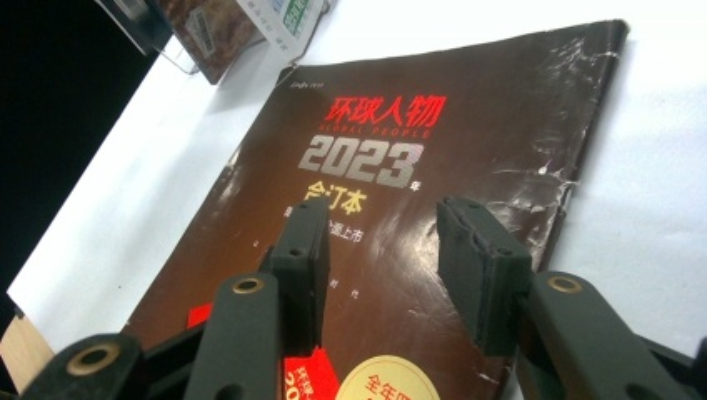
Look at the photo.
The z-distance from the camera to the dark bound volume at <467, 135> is 151 mm.
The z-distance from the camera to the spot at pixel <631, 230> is 106 mm.
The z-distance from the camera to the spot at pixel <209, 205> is 245 mm.
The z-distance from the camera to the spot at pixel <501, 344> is 73 mm.
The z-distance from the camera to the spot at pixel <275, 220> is 198 mm.
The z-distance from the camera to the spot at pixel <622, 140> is 119 mm.
